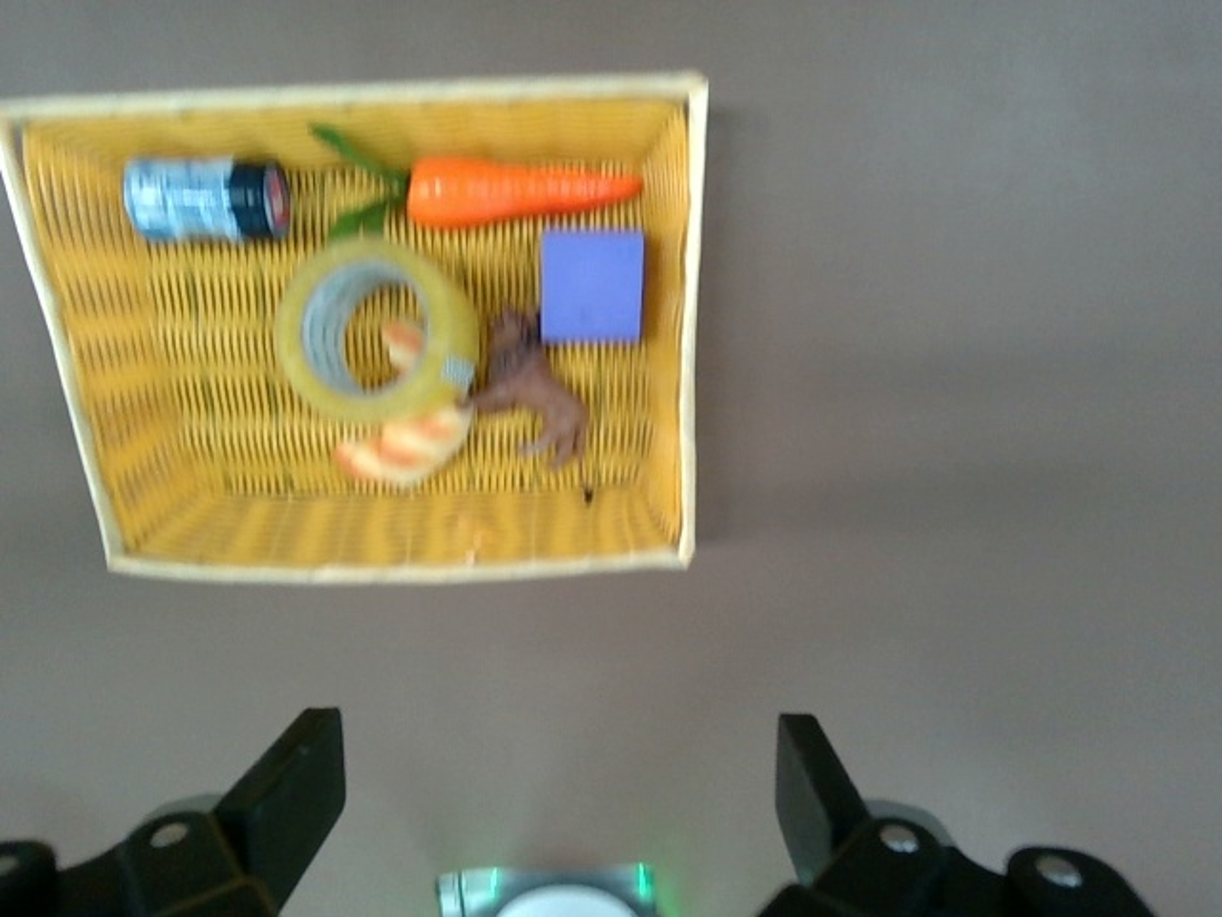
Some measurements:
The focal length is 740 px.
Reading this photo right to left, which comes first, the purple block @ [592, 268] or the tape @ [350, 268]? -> the purple block
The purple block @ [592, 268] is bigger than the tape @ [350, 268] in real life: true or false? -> false
